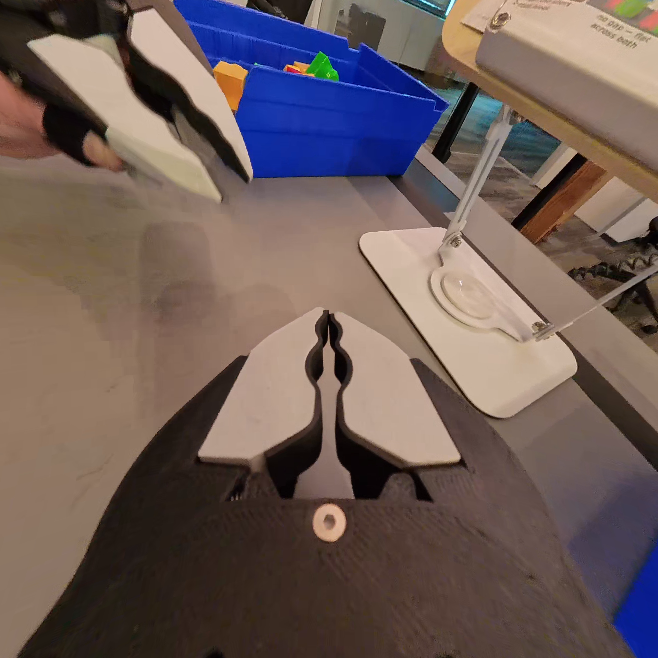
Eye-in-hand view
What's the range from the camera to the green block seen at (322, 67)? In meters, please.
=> 0.382 m
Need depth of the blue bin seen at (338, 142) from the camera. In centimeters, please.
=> 33.5 cm
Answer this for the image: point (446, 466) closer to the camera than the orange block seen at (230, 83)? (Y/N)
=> Y
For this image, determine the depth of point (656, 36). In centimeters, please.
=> 15.0 cm
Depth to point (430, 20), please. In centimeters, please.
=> 440.8 cm
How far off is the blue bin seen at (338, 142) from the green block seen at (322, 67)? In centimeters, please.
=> 14.5 cm
